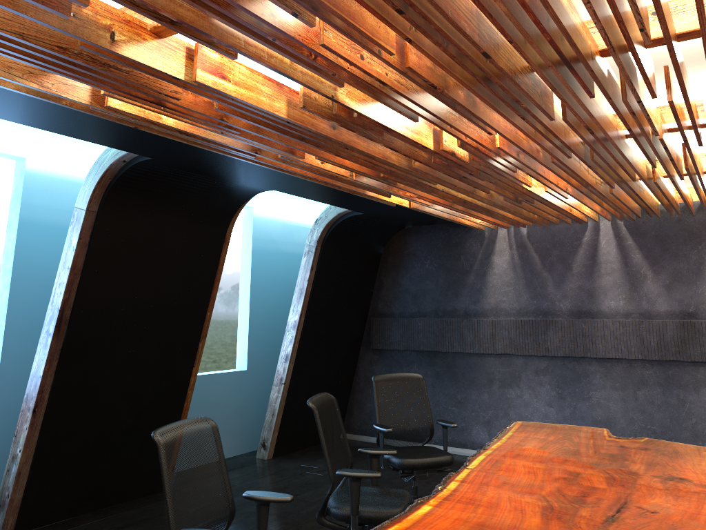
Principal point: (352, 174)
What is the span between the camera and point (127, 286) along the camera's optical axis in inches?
218

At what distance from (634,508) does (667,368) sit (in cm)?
433

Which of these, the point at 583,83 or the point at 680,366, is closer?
the point at 583,83

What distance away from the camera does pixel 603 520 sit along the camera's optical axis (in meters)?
2.96

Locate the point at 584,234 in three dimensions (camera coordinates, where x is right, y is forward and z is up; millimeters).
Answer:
(2924, 7644, -759)

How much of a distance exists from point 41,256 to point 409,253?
4.93m

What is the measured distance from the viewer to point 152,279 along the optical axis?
576cm

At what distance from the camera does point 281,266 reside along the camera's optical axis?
905 centimetres

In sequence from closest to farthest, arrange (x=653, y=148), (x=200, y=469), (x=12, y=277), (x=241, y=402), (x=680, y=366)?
1. (x=200, y=469)
2. (x=653, y=148)
3. (x=12, y=277)
4. (x=680, y=366)
5. (x=241, y=402)

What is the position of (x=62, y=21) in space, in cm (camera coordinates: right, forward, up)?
(-118, 246, 62)

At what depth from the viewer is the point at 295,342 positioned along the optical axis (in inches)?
306

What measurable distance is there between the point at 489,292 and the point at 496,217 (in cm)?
156

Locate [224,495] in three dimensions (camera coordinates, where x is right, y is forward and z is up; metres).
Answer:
(-0.71, 3.34, -1.77)

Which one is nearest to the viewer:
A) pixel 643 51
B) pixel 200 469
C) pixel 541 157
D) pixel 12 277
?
pixel 643 51

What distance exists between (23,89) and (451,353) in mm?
6653

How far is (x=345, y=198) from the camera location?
21.8 feet

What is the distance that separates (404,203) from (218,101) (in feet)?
11.5

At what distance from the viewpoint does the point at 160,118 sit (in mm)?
3640

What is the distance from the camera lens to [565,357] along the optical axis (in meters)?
7.49

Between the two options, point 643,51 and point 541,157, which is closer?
point 643,51

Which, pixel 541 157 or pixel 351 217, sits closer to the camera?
pixel 541 157

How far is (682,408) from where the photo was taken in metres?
6.73

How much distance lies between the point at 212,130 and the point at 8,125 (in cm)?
321
